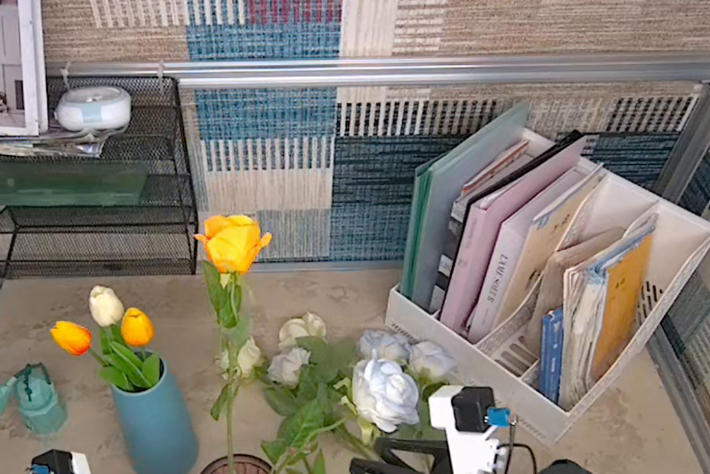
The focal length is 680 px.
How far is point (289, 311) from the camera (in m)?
1.175
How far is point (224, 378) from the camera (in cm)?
106.0
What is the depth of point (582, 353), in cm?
94.4
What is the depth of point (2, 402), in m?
0.847
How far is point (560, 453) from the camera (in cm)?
99.4
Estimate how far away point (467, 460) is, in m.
0.562
